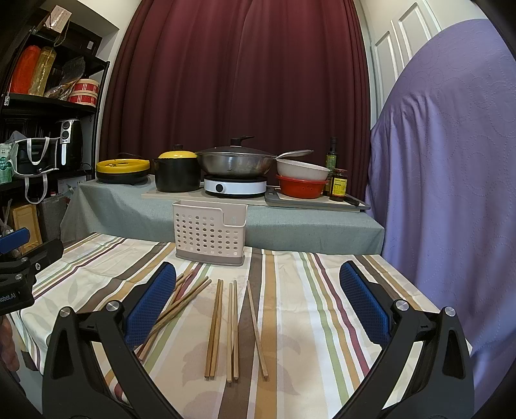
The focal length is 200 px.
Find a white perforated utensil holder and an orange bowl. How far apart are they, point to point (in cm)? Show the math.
White perforated utensil holder: pixel (208, 230), depth ≈ 46.5 cm
Orange bowl: pixel (296, 188), depth ≈ 73.6 cm
Difference across the image ≈ 29.2 cm
Depth difference = 73.6 − 46.5 = 27.1 cm
Total distance = √(difference across the image² + depth difference²) = √(29.2² + 27.1²) = 39.8 cm
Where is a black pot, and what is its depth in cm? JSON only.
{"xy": [176, 173], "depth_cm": 75.8}
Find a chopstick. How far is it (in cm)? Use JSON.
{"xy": [253, 315], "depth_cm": 31.0}
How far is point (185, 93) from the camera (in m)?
1.038
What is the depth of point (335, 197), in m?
0.760
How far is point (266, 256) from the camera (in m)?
0.546
